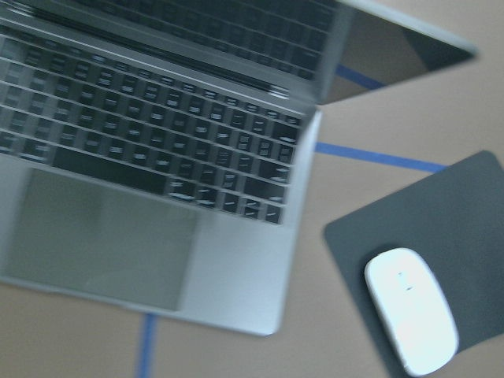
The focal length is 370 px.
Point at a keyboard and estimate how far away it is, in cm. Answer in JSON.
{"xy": [83, 112], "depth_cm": 30.3}
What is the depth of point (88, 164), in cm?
30.0
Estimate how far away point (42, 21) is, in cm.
30.5
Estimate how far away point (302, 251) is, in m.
0.335
